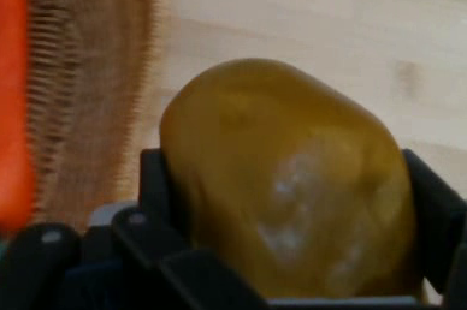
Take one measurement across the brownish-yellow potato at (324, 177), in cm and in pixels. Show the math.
Physical size ≈ 4.9 cm
Edge pixels: (177, 191), (407, 170)
Size in pixels = sqrt((407 - 177)^2 + (191 - 170)^2) = 231 px
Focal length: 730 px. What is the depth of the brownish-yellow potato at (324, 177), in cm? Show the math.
Depth = focal length * physical size / size in pixels = 730 * 4.9 / 231 = 15.5 cm
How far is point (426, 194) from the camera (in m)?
0.151
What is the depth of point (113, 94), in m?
0.386
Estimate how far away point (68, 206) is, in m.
0.373
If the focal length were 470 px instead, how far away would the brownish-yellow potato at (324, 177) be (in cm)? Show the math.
Depth = focal length * physical size / size in pixels = 470 * 4.9 / 231 = 10.0 cm
